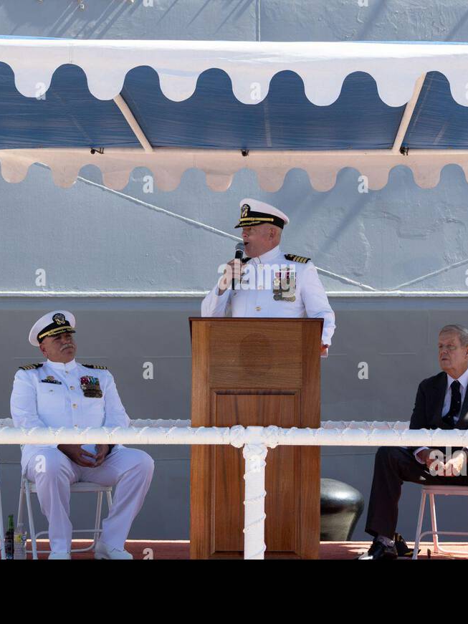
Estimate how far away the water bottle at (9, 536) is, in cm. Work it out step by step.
Edge pixels: (10, 514), (8, 559)
True size ≈ 24.0 cm
Size in the image = √((10 - 8)² + (559 - 514)²) = 45 px
Focal length ≈ 2180 px
Distance from the camera = focal length · true size / size in the image = 2180 · 24.0 / 45 = 1162.7 cm
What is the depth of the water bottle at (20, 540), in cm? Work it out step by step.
Edge pixels: (20, 526), (20, 559)
True size ≈ 17.6 cm
Size in the image = 559 - 526 = 33 px
Distance from the camera = focal length · true size / size in the image = 2180 · 17.6 / 33 = 1162.7 cm
